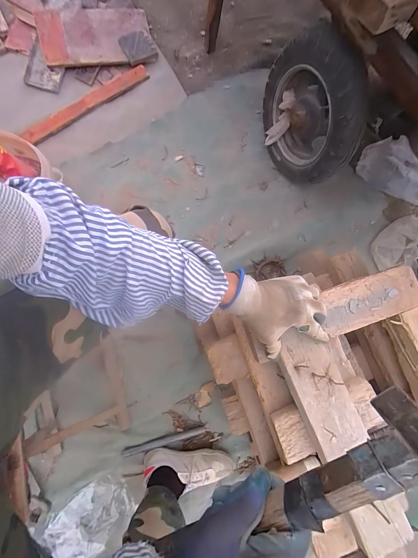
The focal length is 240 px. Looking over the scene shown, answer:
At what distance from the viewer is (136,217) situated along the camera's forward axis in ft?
1.206

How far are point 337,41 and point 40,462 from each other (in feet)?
4.445

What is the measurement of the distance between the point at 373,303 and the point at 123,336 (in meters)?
0.676

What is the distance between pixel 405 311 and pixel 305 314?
273 millimetres

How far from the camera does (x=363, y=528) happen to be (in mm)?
383

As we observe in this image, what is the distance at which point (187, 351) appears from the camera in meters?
0.782

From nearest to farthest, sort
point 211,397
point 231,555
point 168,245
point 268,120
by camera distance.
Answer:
point 231,555 → point 168,245 → point 211,397 → point 268,120

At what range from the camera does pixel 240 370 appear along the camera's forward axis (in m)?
0.502

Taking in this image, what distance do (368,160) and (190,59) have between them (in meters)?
0.790

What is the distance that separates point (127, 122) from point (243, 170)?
491 mm

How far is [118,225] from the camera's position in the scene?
289mm

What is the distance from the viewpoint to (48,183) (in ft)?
0.813

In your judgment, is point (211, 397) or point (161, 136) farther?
point (161, 136)

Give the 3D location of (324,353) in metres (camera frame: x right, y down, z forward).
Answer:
(0.199, 0.128, 0.416)

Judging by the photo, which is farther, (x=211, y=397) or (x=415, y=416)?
(x=211, y=397)

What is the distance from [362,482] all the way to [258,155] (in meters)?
0.977

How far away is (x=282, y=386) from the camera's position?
1.550 feet

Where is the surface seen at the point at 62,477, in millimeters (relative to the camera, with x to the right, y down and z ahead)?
(-429, 581, 706)

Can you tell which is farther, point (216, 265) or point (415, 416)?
point (216, 265)

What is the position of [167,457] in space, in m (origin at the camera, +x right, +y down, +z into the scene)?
(-0.121, 0.516, 0.698)

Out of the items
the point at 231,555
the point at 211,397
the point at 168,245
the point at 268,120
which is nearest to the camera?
the point at 231,555

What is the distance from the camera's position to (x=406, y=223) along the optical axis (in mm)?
885

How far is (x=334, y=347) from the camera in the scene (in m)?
0.490
